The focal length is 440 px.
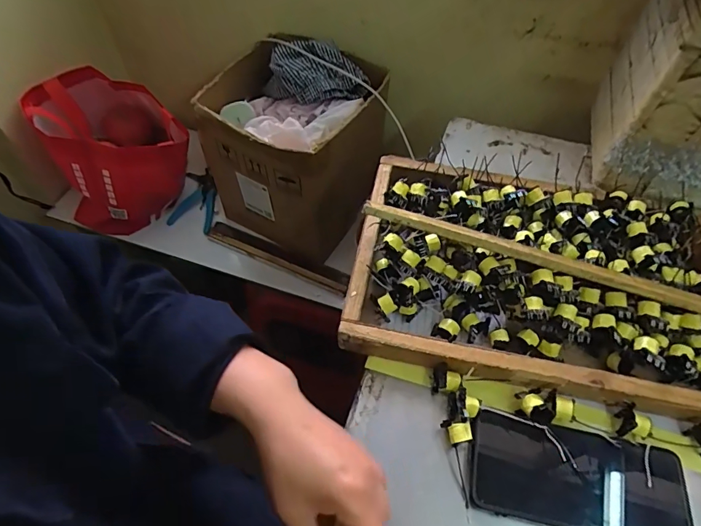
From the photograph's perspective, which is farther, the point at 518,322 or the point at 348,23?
the point at 348,23

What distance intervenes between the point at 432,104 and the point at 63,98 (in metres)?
0.613

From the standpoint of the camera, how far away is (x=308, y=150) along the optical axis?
1.858ft

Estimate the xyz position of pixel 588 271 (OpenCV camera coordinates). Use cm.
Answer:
(20.6, 0.7, 38.3)

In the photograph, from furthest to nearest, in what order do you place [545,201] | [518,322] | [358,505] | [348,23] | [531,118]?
[348,23] → [531,118] → [545,201] → [518,322] → [358,505]

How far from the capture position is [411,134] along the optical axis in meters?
0.777

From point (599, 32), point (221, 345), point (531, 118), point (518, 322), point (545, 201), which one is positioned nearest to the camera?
point (221, 345)

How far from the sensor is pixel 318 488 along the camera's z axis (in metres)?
0.278

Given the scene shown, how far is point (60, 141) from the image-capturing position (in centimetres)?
68.0

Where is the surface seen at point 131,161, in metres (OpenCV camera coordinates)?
(-0.343, -0.158, 0.692)

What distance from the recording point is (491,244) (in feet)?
1.305

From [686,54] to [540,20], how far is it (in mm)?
234

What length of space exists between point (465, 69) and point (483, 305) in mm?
417

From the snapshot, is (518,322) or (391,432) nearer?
(391,432)

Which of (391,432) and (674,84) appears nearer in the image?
(391,432)

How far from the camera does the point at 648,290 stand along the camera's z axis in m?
0.377

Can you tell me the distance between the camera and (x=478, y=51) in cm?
63.9

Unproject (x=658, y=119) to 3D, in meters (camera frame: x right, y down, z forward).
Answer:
(0.311, -0.145, 0.446)

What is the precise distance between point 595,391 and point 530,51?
475mm

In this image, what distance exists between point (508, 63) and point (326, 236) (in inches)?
14.48

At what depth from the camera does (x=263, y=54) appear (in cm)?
69.3

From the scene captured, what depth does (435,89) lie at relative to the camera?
710 mm

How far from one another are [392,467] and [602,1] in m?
0.590
